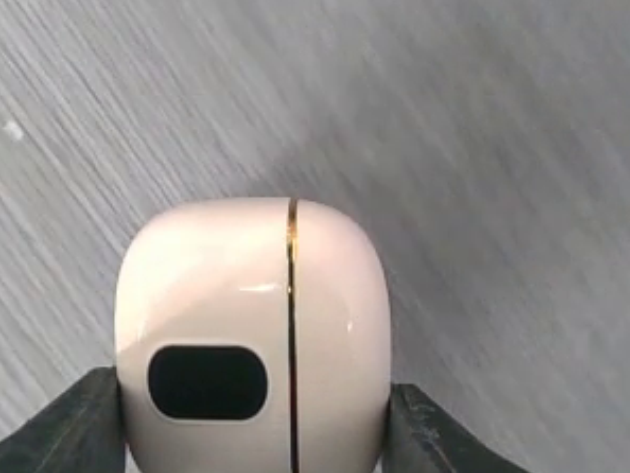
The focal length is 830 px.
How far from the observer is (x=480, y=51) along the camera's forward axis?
187 mm

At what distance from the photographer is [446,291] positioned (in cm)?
19.1

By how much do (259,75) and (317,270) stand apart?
0.251 ft

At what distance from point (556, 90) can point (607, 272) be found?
0.04 meters

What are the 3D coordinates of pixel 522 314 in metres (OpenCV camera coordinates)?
(0.047, 0.018, 0.191)

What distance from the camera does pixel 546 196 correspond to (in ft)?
0.62

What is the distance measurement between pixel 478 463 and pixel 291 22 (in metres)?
0.12

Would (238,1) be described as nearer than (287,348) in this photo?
No

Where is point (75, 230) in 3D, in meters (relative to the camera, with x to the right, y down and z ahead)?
(-0.057, -0.001, 0.195)

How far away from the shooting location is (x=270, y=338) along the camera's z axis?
125mm

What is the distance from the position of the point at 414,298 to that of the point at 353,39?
6.0 cm

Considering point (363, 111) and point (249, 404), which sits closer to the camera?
point (249, 404)

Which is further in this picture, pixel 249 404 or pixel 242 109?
pixel 242 109

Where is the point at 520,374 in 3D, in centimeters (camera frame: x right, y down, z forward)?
(4.7, 3.2, 19.2)

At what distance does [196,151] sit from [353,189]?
0.121 ft

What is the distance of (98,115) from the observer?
192 mm

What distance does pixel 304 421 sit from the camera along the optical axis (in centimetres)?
12.8

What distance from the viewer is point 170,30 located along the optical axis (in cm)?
19.0

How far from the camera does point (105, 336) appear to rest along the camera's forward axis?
0.20 metres

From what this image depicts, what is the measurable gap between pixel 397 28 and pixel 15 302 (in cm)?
11.0

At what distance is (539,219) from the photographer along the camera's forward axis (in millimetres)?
189
